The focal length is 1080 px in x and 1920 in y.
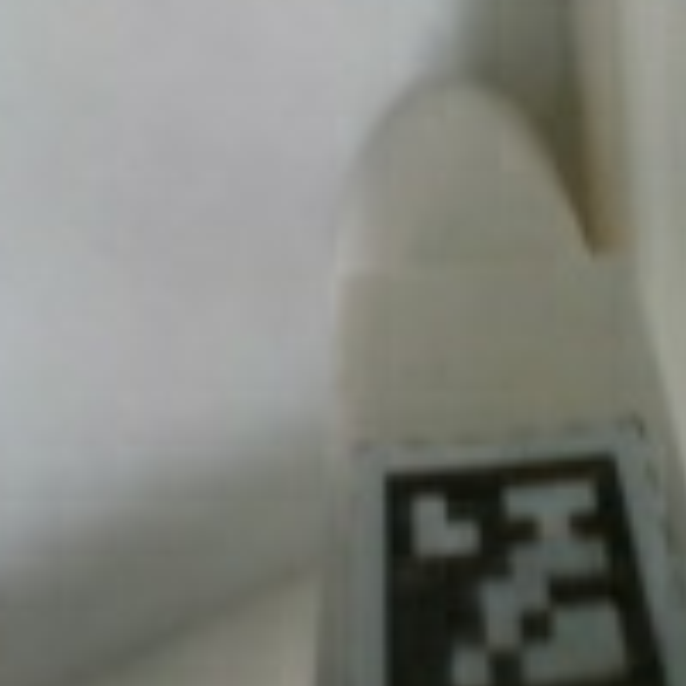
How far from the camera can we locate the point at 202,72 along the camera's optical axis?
13.9 centimetres

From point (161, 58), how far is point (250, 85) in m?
0.01

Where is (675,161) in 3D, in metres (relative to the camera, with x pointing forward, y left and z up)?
(0.118, -0.037, 0.011)

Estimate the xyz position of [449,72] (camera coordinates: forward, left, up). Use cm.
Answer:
(14.0, -1.4, 2.0)

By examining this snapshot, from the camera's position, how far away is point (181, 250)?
0.475 feet

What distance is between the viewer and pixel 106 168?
14.1 centimetres

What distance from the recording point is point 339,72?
5.49 inches

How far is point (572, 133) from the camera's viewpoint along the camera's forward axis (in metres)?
0.14

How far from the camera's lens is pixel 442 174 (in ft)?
0.44

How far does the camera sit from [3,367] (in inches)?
5.80

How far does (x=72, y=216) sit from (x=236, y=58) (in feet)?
0.08

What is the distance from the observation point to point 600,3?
12.5 centimetres

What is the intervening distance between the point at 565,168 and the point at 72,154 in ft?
0.21

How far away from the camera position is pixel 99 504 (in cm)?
15.3

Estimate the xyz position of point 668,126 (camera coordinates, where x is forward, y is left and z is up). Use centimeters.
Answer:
(11.7, -3.6, 1.3)

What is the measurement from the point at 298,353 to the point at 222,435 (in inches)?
0.49
